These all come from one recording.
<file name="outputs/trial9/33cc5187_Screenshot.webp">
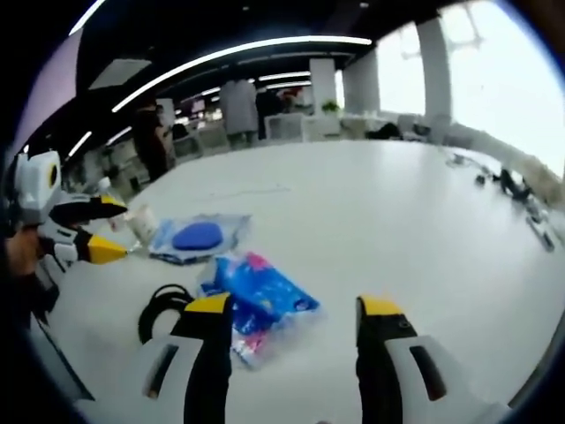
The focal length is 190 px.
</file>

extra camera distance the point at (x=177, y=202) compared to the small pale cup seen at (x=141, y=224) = 21.0 cm
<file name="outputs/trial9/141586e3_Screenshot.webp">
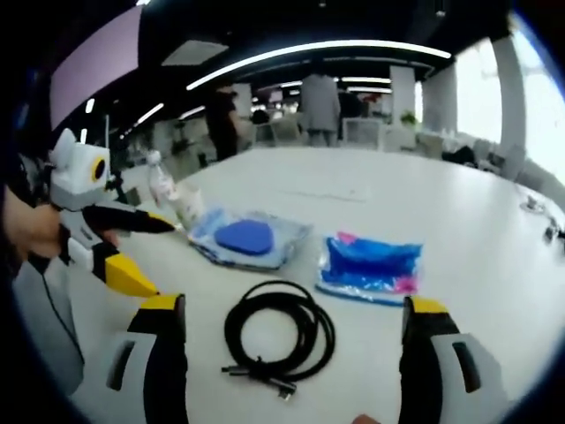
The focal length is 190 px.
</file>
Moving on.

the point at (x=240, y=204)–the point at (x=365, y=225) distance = 28.5 cm
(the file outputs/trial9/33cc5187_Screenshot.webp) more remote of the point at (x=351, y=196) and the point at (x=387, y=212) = the point at (x=351, y=196)
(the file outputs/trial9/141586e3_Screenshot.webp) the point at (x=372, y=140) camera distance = 186.3 cm
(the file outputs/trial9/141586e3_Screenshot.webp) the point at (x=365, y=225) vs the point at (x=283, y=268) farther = the point at (x=365, y=225)
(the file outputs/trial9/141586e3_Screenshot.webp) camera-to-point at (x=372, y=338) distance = 14.5 cm
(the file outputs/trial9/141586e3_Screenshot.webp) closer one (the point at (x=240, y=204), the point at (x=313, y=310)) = the point at (x=313, y=310)
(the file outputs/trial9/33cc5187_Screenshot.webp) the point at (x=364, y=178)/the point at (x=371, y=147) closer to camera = the point at (x=364, y=178)
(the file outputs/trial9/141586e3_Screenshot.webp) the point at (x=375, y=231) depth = 29.6 cm
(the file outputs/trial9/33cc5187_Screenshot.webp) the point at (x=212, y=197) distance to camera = 49.1 cm
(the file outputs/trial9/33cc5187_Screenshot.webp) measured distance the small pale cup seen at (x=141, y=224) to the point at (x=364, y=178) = 55.5 cm
